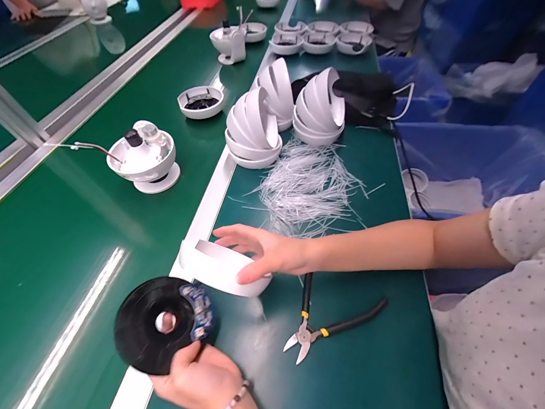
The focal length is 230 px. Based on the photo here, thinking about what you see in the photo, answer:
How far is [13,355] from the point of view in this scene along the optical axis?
48.9cm

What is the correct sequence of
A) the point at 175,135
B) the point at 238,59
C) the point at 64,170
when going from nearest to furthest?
the point at 64,170, the point at 238,59, the point at 175,135

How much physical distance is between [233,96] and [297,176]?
578 mm

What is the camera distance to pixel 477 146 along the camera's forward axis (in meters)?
0.851

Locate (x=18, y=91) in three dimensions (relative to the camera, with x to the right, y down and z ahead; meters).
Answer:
(-1.628, -0.721, 1.489)

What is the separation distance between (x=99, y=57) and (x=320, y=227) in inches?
79.20

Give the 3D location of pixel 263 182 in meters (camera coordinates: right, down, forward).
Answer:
(-0.019, -0.045, 0.470)

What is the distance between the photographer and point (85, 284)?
64.2 cm

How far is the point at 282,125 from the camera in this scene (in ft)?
1.803

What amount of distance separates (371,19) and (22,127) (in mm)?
1522

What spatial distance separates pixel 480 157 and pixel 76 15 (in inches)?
78.16

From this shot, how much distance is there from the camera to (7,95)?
0.489 m

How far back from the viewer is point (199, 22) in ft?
3.746

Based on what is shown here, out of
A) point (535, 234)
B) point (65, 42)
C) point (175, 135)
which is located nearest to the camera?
point (535, 234)

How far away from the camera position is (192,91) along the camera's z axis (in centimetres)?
63.2

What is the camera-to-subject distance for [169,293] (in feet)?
0.937

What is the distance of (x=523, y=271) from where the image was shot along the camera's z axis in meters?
0.188

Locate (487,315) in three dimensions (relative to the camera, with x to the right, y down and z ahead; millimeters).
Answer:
(189, 98, 205)

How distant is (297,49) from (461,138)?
0.671 m

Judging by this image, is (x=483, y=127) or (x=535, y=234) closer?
(x=535, y=234)

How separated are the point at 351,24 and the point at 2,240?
119.1 cm

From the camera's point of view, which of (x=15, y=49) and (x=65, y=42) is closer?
(x=15, y=49)

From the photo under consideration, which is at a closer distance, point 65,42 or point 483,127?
point 483,127
